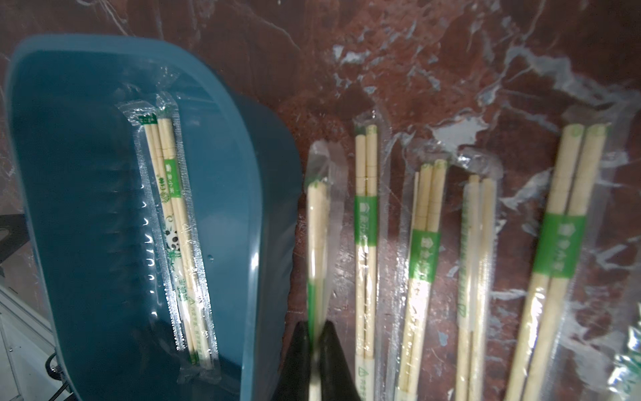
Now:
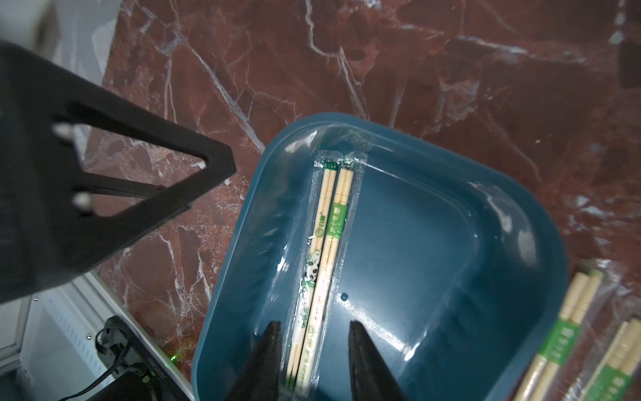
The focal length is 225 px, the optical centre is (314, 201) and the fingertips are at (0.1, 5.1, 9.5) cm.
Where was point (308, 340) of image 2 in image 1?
[192, 311]
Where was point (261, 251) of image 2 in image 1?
[111, 232]
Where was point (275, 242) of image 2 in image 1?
[128, 220]
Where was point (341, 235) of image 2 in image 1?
[181, 193]
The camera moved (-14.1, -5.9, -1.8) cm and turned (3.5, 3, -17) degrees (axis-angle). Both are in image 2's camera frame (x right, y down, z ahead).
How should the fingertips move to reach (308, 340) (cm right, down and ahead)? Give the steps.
Same point in image 1: (192, 311)
Lens distortion: small
Without the rotation = (192, 311) rotated by (-3.5, -3, 17) degrees = (142, 287)
Parallax in x = 142 − 308 = -166 px
Pixels from centre = 142 − 314 = -172 px
Depth = (focal length × move right − pixels from centre × move ahead) / parallax = (225 × (-14.1) − (-172) × (-1.8)) / (-166) = (-3172.5 − 309.6) / (-166) = -3482.1 / (-166) = 21.0 cm
Right of the camera ≈ -0.5 cm
Down from the camera ≈ 12.1 cm
From the fingertips = (right, down, depth) − fingertips = (-0.5, 12.1, 21.0) − (0.1, 5.1, 9.5) = (-0.6, 7.0, 11.5) cm
Would closing now pinch that exact spot? no
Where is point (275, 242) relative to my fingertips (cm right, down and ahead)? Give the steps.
Same point in image 1: (128, 220)
Lens distortion: small
Without the rotation = (128, 220) rotated by (-3.5, -3, 17) degrees = (108, 175)
Parallax in x = 108 − 275 = -167 px
Pixels from centre = 108 − 314 = -206 px
Depth = (focal length × move right − pixels from centre × move ahead) / parallax = (225 × (-14.1) − (-206) × (-1.8)) / (-167) = (-3172.5 − 370.8) / (-167) = -3543.3 / (-167) = 21.2 cm
Right of the camera ≈ -3.7 cm
Down from the camera ≈ 3.6 cm
From the fingertips = (right, down, depth) − fingertips = (-3.7, 3.6, 21.2) − (0.1, 5.1, 9.5) = (-3.8, -1.5, 11.7) cm
Would closing now pinch that exact spot? no
